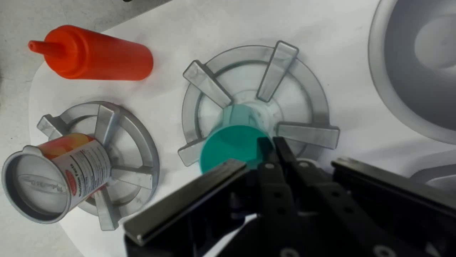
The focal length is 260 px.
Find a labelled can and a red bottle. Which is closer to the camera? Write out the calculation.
Labelled can: at (54, 173), depth ≈ 21.2 cm
Red bottle: at (86, 54), depth ≈ 17.1 cm
Depths: 17.1 < 21.2
Answer: red bottle
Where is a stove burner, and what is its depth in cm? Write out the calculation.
Position in the image: (290, 105)
Edge pixels: (182, 105), (325, 99)
Size in pixels = √((325 - 182)² + (105 - 99)²) = 143 px
True size ≈ 12.7 cm
Depth = focal length × true size / size in pixels = 260 × 12.7 / 143 = 23.1 cm
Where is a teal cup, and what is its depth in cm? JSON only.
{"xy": [230, 144], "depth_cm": 20.1}
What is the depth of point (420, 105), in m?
0.22
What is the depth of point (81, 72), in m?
0.17
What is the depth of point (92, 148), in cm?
24.4
